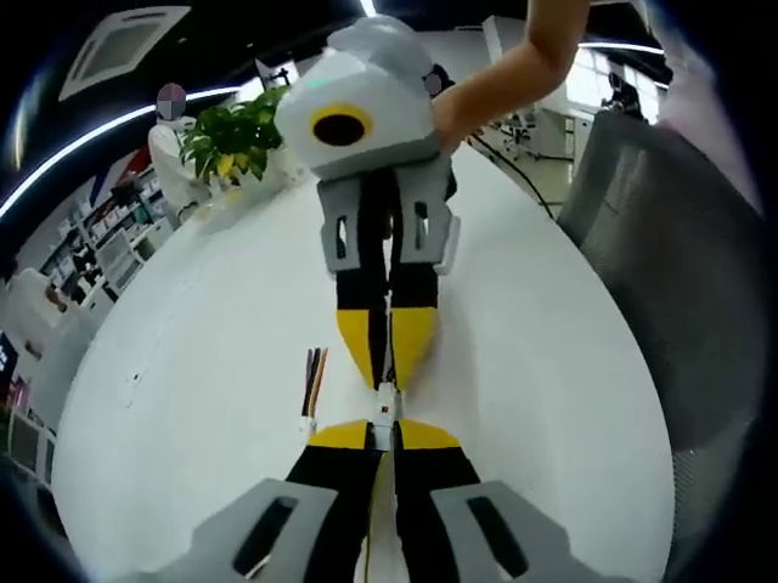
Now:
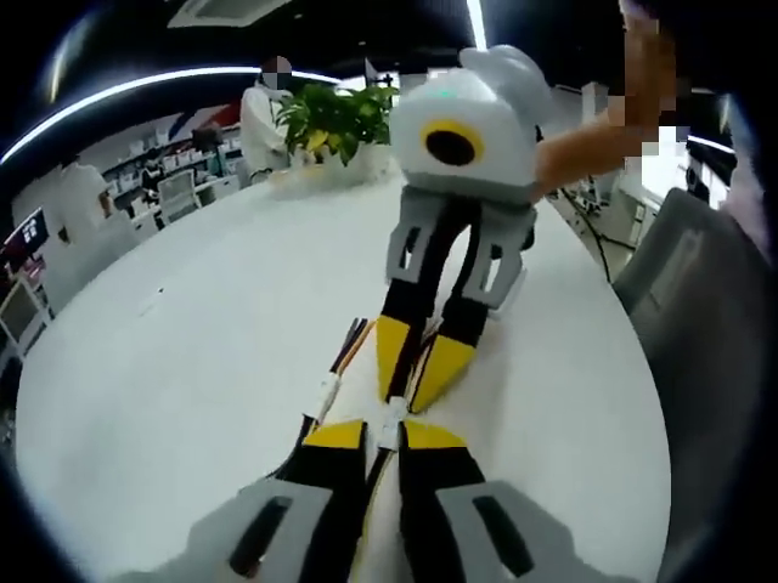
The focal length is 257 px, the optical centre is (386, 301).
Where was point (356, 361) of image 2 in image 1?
[325, 387]
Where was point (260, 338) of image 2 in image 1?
[238, 392]
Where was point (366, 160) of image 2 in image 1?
[279, 166]
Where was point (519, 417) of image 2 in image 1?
[486, 394]
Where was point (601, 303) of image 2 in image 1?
[546, 244]
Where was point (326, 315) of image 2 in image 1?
[285, 349]
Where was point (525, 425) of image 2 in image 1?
[494, 400]
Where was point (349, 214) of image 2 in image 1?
[278, 229]
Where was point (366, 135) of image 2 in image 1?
[273, 141]
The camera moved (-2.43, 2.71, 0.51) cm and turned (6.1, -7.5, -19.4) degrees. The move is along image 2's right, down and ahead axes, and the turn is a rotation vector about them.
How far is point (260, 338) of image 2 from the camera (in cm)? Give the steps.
In image 1: (238, 392)
Lens distortion: too large to triangulate
Depth ~ 19.9 cm
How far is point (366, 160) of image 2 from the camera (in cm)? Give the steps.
In image 1: (279, 166)
Lens distortion: too large to triangulate
Depth ~ 62.6 cm
